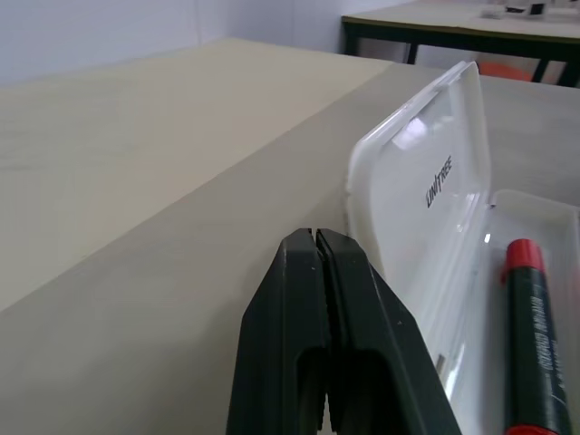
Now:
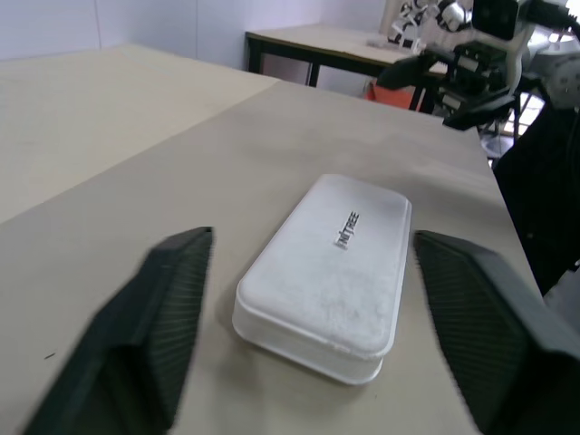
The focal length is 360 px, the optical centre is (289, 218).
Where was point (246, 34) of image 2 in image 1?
[343, 19]
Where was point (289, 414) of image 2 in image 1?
out of view
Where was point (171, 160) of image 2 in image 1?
[290, 161]
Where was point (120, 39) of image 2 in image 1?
[220, 33]
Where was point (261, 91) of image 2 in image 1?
[374, 75]
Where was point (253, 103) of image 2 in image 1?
[369, 89]
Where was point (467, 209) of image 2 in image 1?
out of view
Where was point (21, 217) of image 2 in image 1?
[126, 239]
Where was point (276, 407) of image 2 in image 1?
out of view
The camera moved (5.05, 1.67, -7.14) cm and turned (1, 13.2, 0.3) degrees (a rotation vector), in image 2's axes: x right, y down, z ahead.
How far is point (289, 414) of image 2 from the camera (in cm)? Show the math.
Same point in image 1: out of view, so can't triangulate
Depth ≈ 16.2 cm
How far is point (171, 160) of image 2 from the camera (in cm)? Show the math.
Same point in image 1: (290, 161)
Lens distortion: small
Corrected for the turn = (290, 161) rotated by (-1, -13.2, -0.3) degrees = (205, 166)
Disparity in x = 205 - 171 = 34 px
Pixels from centre = 205 - 289 = -84 px
Depth = (focal length · move right - pixels from centre · move ahead) / disparity = (360 · 5.05 - (-84) · (-7.14)) / 34 = (1818 - 599.76) / 34 = 1218.24 / 34 = 35.8 cm
